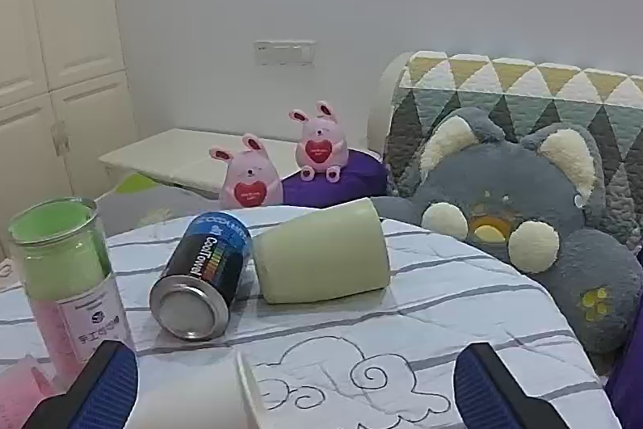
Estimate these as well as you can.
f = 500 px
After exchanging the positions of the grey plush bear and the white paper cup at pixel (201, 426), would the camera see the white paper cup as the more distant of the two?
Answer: yes
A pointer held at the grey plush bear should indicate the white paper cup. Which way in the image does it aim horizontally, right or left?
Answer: left
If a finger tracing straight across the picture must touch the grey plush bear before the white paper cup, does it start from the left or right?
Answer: right
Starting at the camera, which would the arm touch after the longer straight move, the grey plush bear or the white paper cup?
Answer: the grey plush bear
